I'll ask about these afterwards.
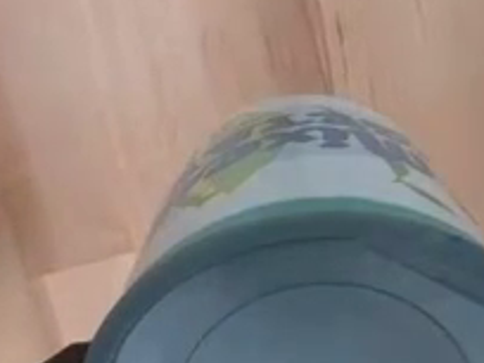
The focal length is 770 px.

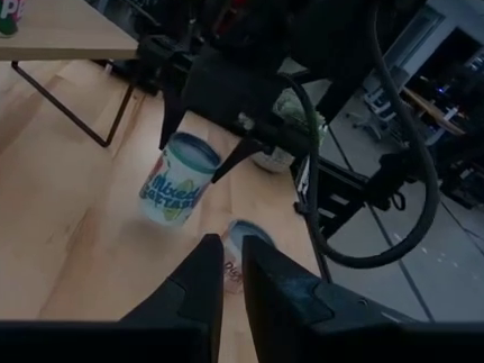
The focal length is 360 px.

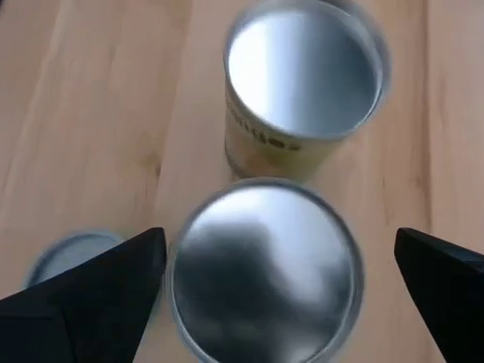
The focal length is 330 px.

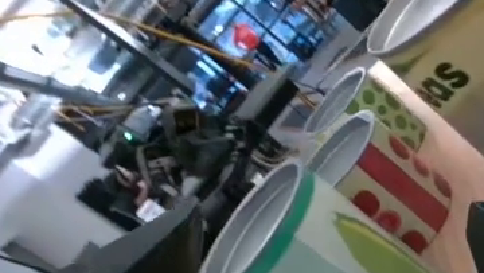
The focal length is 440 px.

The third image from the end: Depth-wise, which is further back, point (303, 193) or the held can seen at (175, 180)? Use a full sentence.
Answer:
Seen from the camera, of point (303, 193) and the held can seen at (175, 180) the further one is point (303, 193).
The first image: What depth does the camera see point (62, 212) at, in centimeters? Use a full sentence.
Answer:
Measured from the camera, point (62, 212) is 31.6cm away.
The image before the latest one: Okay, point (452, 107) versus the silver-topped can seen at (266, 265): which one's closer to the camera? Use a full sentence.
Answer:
For point (452, 107) versus the silver-topped can seen at (266, 265), closer to the camera is the silver-topped can seen at (266, 265).
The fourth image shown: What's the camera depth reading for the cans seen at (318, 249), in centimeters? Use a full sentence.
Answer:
Seen from the camera, the cans seen at (318, 249) lie at a depth of 15.0cm.
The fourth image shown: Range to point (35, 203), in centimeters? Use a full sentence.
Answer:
The distance between the lens and point (35, 203) is 485.0cm.
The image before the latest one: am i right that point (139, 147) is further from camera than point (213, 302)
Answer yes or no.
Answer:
Yes.
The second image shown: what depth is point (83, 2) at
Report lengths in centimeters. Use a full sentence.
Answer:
Point (83, 2) appears at a camera distance of 42.1cm.
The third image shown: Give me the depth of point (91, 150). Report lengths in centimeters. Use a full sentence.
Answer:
The image puts point (91, 150) at a depth of 21.7cm.
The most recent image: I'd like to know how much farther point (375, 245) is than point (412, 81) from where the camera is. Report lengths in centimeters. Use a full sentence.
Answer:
The camera's distance to point (375, 245) is greater than its distance to point (412, 81) by 3.6cm.
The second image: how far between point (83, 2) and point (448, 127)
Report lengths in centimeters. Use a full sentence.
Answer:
The distance of point (83, 2) from point (448, 127) is about 428.6cm.
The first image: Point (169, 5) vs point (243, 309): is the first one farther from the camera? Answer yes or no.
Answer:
Yes.
